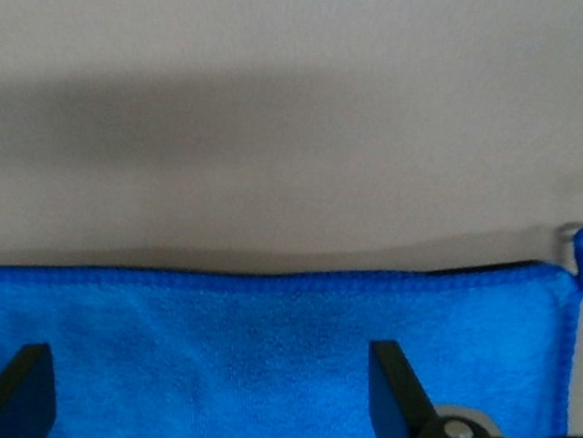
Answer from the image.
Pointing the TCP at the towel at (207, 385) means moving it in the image down.
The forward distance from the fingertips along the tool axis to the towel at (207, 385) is 3.9 cm.
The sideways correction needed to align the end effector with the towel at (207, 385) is 0.4 cm to the left.
